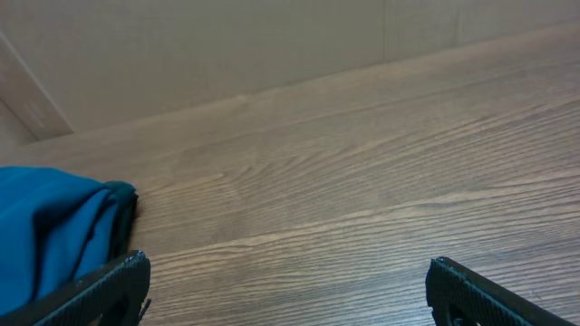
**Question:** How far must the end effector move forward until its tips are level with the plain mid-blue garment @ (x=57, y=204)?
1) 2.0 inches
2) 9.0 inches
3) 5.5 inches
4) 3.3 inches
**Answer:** 3)

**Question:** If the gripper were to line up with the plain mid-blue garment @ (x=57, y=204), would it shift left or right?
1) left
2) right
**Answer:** 1)

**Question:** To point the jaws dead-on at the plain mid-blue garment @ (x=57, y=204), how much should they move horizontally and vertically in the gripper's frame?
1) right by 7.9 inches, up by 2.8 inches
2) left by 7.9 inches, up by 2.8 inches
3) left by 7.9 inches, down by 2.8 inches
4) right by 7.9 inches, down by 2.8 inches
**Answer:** 3)

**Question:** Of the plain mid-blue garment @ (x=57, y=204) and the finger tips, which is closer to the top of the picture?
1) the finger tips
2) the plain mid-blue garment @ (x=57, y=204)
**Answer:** 2)

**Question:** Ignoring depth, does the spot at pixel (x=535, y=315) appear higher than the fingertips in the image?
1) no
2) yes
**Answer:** 1)

